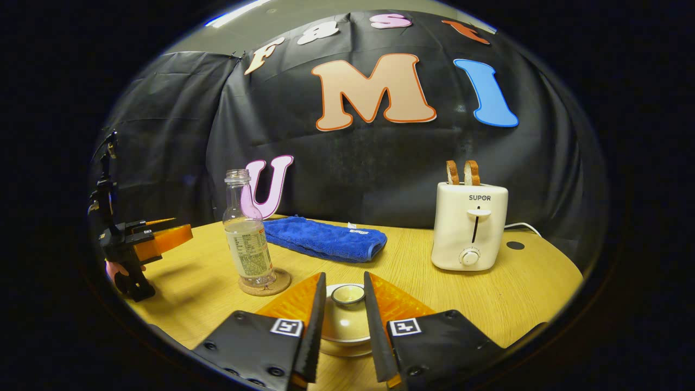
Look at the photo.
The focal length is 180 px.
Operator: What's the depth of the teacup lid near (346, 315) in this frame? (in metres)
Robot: Looks like 0.098 metres.
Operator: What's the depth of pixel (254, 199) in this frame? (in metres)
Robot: Looks like 0.734 metres.
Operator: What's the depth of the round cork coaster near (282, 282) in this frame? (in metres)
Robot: Looks like 0.247 metres.
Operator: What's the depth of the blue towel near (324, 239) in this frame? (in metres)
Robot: Looks like 0.378 metres.
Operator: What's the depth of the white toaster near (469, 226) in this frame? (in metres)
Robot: Looks like 0.233 metres.
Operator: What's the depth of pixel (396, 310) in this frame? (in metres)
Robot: Looks like 0.073 metres.
